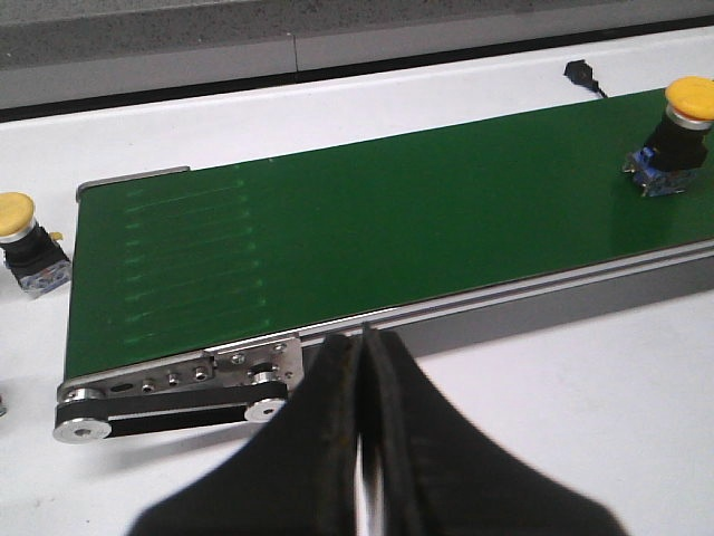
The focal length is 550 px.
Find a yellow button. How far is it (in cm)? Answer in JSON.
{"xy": [690, 94], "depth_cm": 33.7}
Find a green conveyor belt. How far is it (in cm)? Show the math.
Location: (194, 259)
Opposite edges: (73, 284), (620, 164)
Apparent size = √((620 − 73)² + (284 − 164)²) = 560 px
Actual size ≈ 38.1 cm
Depth = focal length × actual size / apparent size = 550 × 38.1 / 560 = 37.4 cm
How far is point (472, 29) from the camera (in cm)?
59.0
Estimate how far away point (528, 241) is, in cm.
36.0
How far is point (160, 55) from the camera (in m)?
0.528
